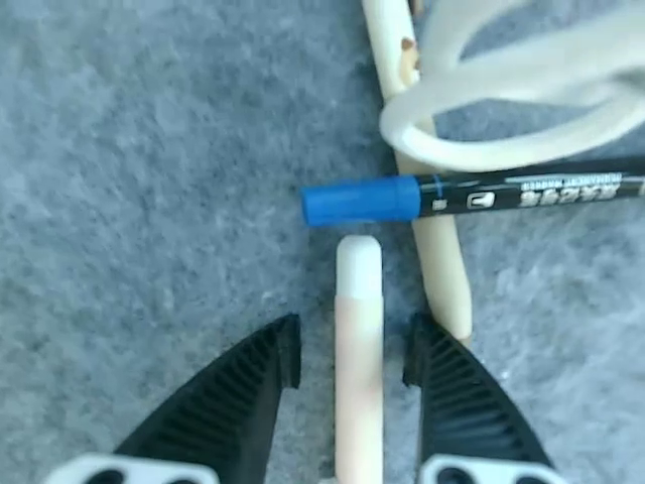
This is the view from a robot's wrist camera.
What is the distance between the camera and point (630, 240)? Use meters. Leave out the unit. 0.122
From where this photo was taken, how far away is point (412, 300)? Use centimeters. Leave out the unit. 12.2
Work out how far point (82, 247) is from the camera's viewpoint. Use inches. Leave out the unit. 4.7
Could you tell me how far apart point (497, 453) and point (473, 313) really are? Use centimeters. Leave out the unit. 4.7
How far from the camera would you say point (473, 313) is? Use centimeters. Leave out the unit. 12.2
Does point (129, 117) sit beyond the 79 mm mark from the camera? yes
